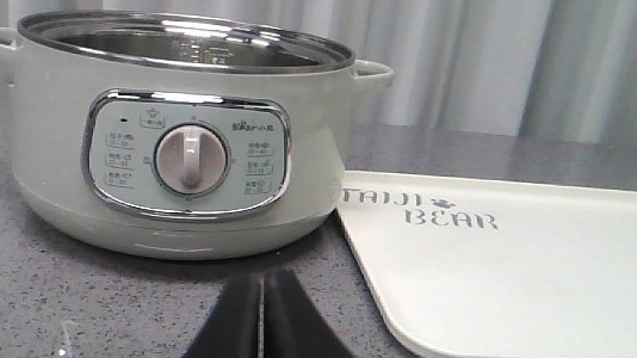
Swinging the camera to the left, is the tray at 492,275 lost from view earlier or later than the middle of the current shot? Earlier
Cutting the print down the middle and keeping only the left piece, would you still have most of the tray at 492,275? No
If the cream pot at 184,137 is the target, which direction of camera turn would correct the aim, left or right? Left
